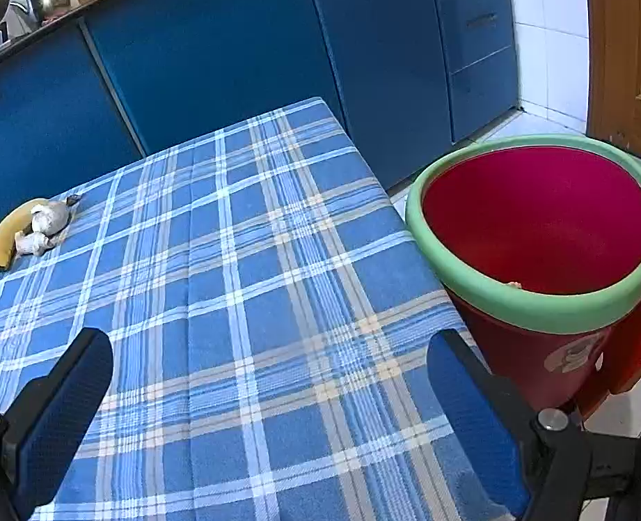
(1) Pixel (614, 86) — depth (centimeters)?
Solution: Close to 100.0 cm.
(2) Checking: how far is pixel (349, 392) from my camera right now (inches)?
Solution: Somewhere near 9.7 in.
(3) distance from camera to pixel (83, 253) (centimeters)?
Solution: I'd estimate 42.7 cm.
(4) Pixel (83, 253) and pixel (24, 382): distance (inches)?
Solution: My estimate is 6.9 in.
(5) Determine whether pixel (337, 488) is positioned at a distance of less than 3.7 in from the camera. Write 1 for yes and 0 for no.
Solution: 0
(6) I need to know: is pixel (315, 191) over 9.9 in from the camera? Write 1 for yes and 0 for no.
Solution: 1
